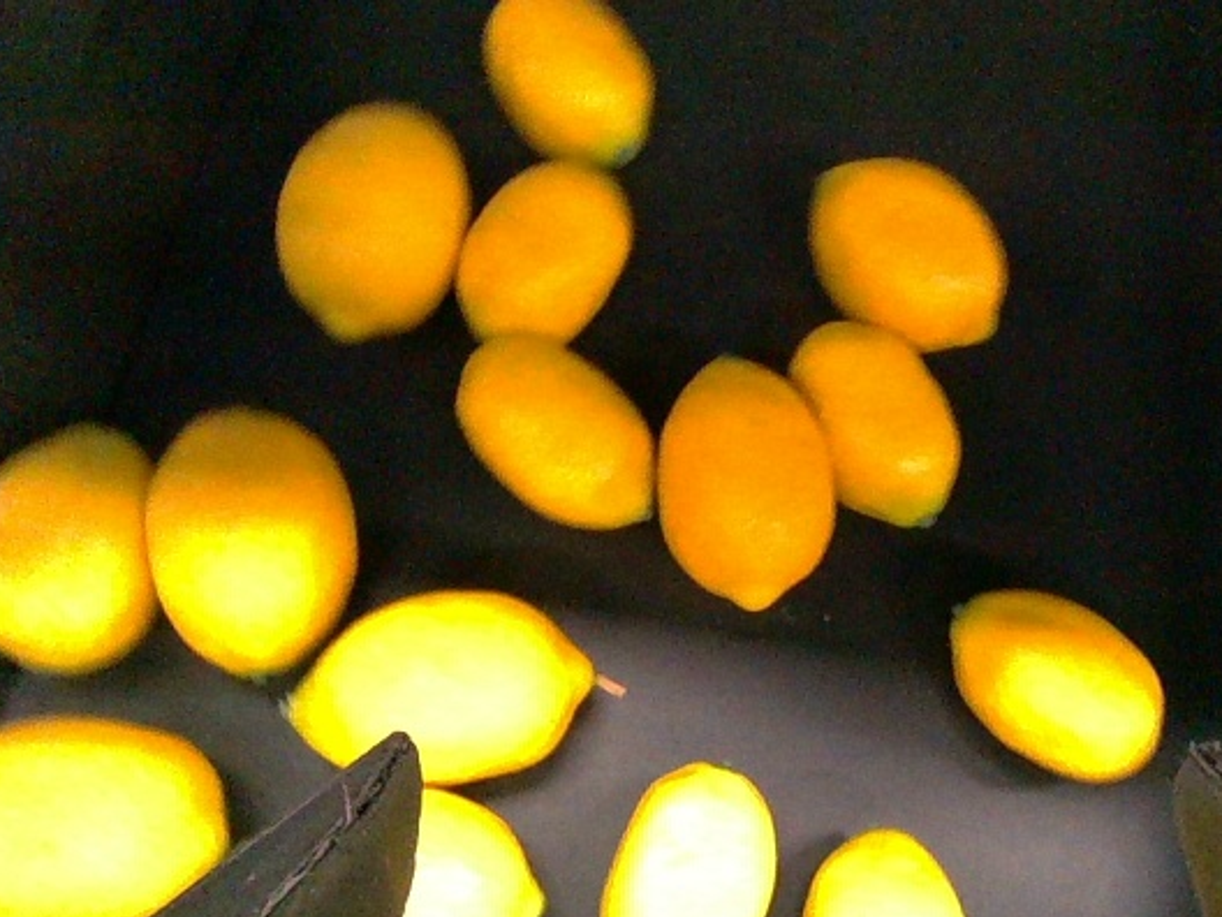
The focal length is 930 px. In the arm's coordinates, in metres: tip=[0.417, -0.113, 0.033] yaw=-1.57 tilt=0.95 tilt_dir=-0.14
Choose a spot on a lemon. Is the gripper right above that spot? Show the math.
Lemon: at (688, 885)
Where the gripper would land: (619, 894)
Offset right in the picture: about 0.020 m
Offset up in the picture: about 0.003 m
Picture right, in the arm's axes = (cos(yaw), sin(yaw)) = (cos(-1.57), sin(-1.57)) = (0.001, -1.000)
Picture up, in the arm's axes = (-sin(yaw), cos(yaw)) = (1.000, 0.001)
Move = offset right * picture right + offset up * picture up = 0.020 * (0.001, -1.000) + 0.003 * (1.000, 0.001) = (0.003, -0.020) m
New position = tip + move = (0.417, -0.113) + (0.003, -0.020) = (0.420, -0.133) m
Length of the move = sqrt(0.003^2 + (-0.020)^2) = 0.02022 m
Lined up (within 0.02 m)? 0.02022 >= 0.02, so no
